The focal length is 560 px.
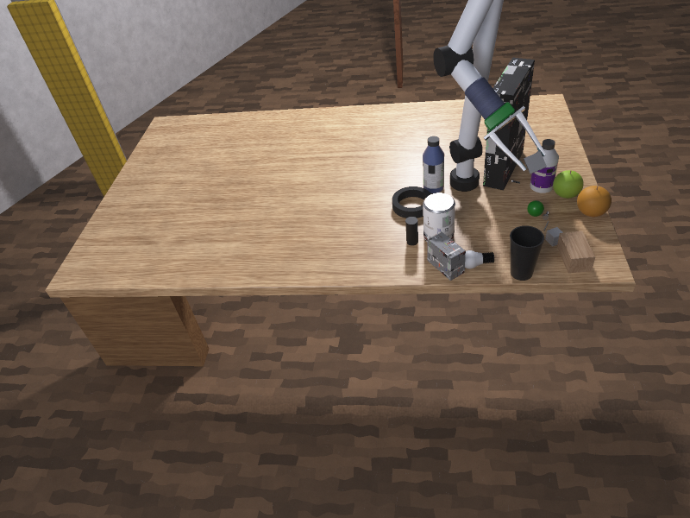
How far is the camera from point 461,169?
4.827ft

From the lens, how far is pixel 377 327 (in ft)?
7.628

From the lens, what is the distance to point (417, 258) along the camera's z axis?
1.340m

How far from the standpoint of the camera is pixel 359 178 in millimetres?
1598

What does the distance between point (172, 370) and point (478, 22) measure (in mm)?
1774

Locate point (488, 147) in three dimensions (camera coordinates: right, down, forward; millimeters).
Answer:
(363, -282, 1421)

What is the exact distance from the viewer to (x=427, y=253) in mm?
1313

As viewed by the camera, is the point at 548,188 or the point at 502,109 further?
the point at 548,188

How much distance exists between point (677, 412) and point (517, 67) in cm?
132.7

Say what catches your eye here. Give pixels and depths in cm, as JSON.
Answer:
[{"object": "can", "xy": [439, 215], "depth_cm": 129.1}, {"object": "bottle", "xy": [433, 166], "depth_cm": 145.1}, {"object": "cylinder", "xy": [411, 230], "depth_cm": 134.1}, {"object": "block", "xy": [553, 236], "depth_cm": 130.4}]

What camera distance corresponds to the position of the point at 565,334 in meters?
2.197

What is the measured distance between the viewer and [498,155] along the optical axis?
4.675 feet

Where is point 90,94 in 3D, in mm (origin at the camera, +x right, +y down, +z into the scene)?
(-943, -610, 2089)

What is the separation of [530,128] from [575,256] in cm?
30.3

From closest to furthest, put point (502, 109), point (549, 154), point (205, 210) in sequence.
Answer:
point (502, 109) → point (549, 154) → point (205, 210)

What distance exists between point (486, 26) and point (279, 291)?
0.730m

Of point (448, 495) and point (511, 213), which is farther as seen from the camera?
point (448, 495)

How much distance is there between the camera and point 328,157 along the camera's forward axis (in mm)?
1691
